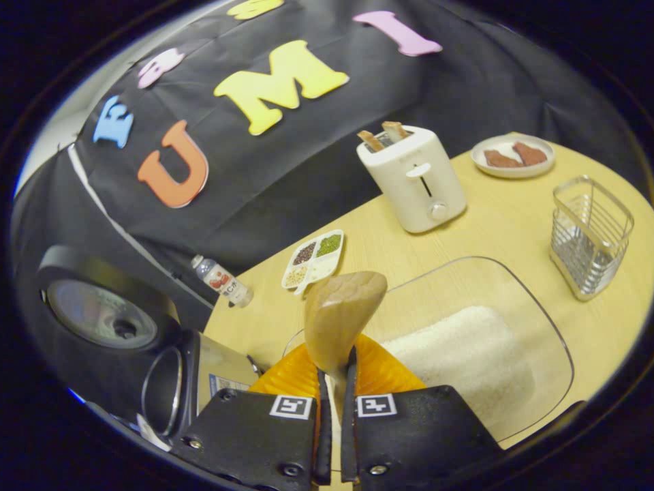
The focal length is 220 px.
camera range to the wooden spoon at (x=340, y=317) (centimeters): 8.2
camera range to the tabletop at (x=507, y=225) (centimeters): 24.5
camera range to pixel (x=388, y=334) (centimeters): 24.9
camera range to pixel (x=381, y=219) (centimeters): 47.2
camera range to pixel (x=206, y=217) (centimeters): 68.3
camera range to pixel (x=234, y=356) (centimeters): 27.4
